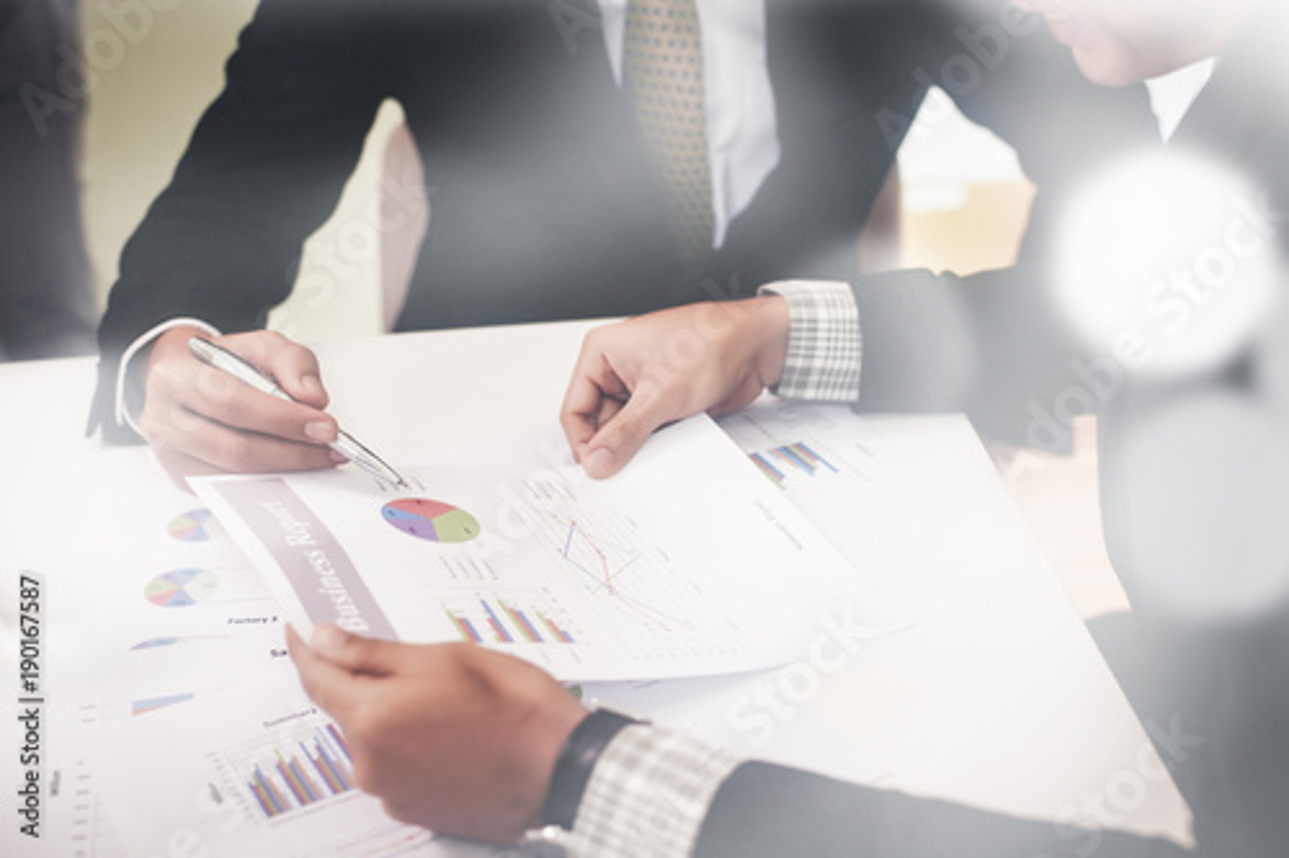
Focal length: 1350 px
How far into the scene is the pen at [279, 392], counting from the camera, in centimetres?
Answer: 67.4 centimetres.
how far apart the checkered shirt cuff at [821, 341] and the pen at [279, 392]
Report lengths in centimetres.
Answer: 29.9 centimetres.
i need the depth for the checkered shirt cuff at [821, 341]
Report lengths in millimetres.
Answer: 767 millimetres.
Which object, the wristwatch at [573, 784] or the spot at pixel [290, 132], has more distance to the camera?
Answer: The spot at pixel [290, 132].
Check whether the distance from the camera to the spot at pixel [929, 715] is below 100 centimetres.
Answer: Yep.
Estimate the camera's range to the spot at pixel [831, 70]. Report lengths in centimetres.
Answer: 96.7 centimetres.
